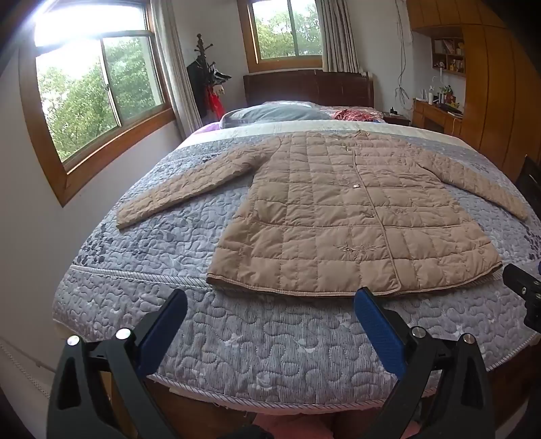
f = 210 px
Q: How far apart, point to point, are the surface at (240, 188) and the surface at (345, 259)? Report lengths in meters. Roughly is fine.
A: 0.27
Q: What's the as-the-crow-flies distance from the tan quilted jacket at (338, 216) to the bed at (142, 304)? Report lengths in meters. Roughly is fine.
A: 0.33
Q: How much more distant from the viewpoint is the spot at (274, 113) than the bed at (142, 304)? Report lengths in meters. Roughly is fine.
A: 0.80
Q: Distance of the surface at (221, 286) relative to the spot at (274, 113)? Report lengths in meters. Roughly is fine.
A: 1.09
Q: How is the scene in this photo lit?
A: Bright daylight enters through the windows, leaving parts of the left window overexposed.
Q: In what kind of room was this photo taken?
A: It was taken in a bedroom with white walls and wood-framed windows.
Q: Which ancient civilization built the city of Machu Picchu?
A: The Inca civilization
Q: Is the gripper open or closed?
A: It is open.
